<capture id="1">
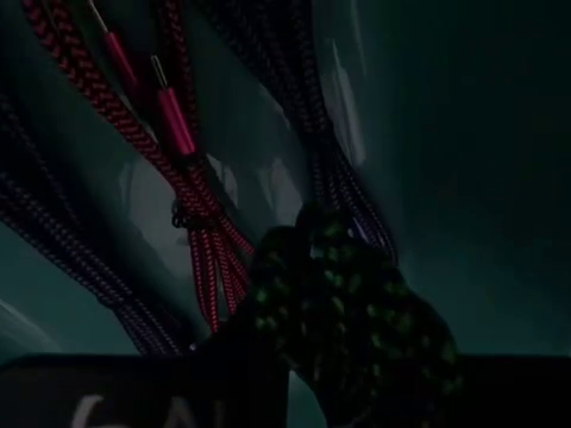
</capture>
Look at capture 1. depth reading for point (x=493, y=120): 0.120 meters
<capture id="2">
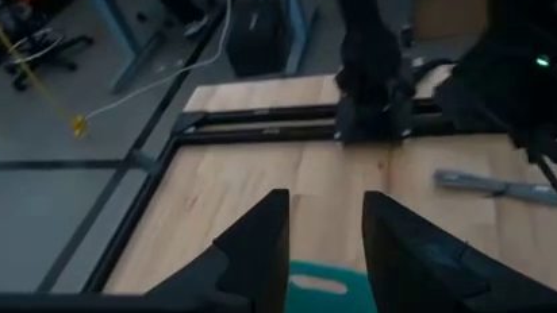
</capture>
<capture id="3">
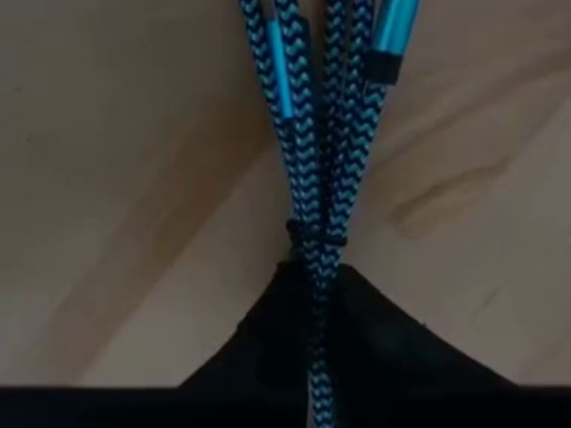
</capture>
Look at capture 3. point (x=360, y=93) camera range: 0.096 meters
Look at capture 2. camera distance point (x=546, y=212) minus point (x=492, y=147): -0.096 meters
